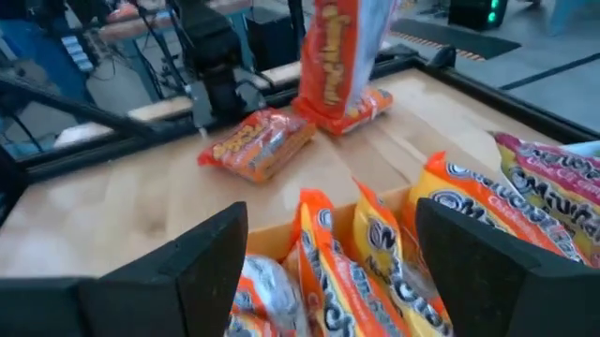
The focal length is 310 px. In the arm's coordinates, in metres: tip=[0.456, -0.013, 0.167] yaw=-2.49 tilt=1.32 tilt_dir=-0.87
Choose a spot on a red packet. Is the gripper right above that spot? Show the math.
Red packet: pixel (258, 140)
Spot straight below the gripper: (345, 313)
Gap right in the image ~ -0.090 m
Gap up in the image ~ 0.289 m
Image right, in the arm's axes = (cos(yaw), sin(yaw)) = (cos(-2.49), sin(-2.49)) = (-0.795, -0.606)
Image up, in the arm's axes = (-sin(yaw), cos(yaw)) = (0.606, -0.795)
Move = gap right * image right + gap up * image up = -0.090 * (-0.795, -0.606) + 0.289 * (0.606, -0.795) = (0.247, -0.175) m
Goal = tip + move = (0.456, -0.013) + (0.247, -0.175) = (0.703, -0.188) m
Length of the move = sqrt(0.247**2 + (-0.175)**2) = 0.303 m
Lined up (within 0.02 m)? 0.303 >= 0.02, so no
